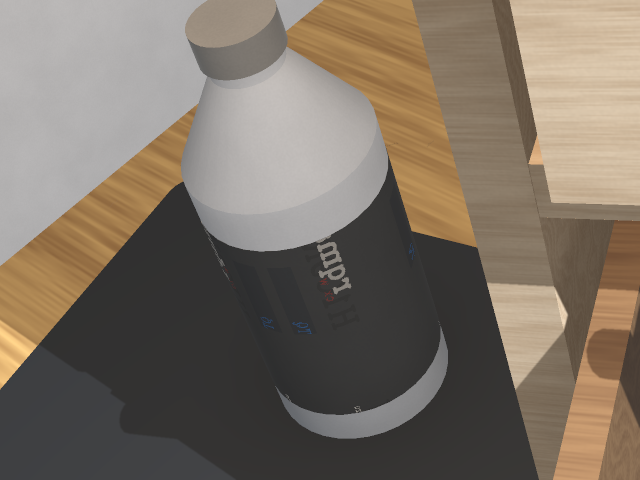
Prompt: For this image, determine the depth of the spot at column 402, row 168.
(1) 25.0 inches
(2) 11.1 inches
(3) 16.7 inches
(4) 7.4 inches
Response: 1

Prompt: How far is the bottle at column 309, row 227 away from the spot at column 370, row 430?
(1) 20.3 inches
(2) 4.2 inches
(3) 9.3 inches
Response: 2

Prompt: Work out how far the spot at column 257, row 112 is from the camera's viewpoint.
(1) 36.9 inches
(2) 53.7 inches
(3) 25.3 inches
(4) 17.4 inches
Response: 4

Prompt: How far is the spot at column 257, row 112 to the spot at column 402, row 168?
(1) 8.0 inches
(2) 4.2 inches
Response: 1

